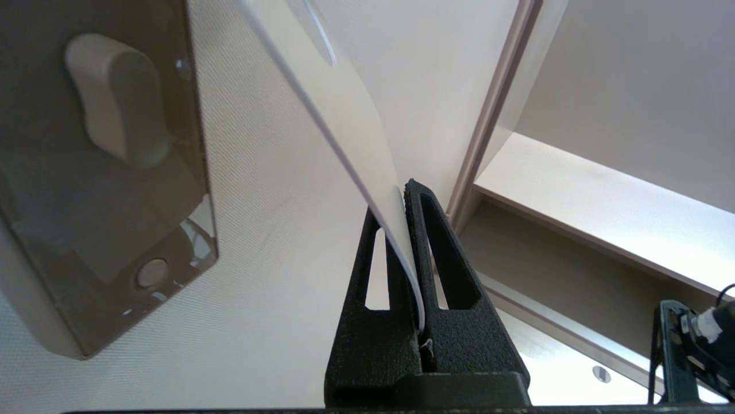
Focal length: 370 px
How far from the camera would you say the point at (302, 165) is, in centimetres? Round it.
about 28 centimetres

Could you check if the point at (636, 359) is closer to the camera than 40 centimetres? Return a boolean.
false

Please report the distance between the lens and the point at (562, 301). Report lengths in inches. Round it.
about 44 inches

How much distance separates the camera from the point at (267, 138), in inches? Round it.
about 9 inches

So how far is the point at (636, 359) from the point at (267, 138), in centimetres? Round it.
about 118 centimetres

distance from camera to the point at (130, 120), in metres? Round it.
about 0.13 metres

